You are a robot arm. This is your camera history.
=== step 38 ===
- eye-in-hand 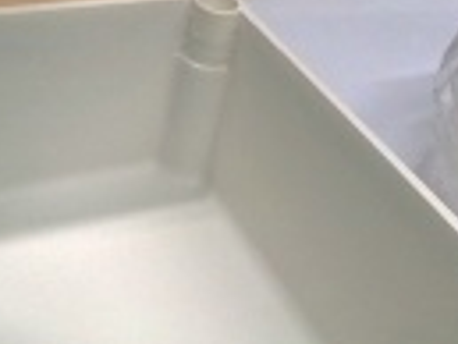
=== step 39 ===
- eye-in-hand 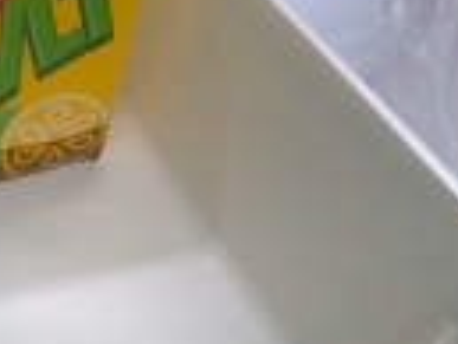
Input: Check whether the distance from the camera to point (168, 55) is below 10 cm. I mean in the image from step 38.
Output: No.
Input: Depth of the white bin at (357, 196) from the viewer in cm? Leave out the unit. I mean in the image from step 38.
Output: 24.9
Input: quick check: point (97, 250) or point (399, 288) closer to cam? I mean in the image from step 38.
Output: point (399, 288)
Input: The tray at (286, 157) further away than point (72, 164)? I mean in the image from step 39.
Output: No.
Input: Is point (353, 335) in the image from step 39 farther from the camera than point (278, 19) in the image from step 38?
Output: No.
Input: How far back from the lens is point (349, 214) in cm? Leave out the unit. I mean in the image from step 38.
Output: 25.2
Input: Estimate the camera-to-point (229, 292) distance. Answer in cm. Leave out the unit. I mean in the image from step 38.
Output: 28.6
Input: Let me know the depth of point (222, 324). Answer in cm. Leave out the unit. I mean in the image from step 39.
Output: 22.6
